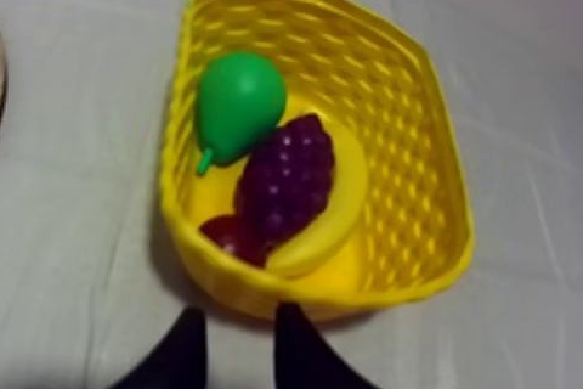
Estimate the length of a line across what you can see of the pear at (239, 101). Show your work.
Real size: about 7.5 cm
Opposite edges: (239, 51), (239, 158)
Size in pixels = 158 - 51 = 107 px
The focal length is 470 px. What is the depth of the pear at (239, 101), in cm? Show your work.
Distance from the camera = focal length * real size / size in pixels = 470 * 7.5 / 107 = 32.9 cm
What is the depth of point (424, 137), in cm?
31.1
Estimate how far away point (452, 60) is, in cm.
49.5
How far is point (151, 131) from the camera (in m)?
0.34
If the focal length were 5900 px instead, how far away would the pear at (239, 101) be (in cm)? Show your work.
Distance from the camera = focal length * real size / size in pixels = 5900 * 7.5 / 107 = 413.6 cm
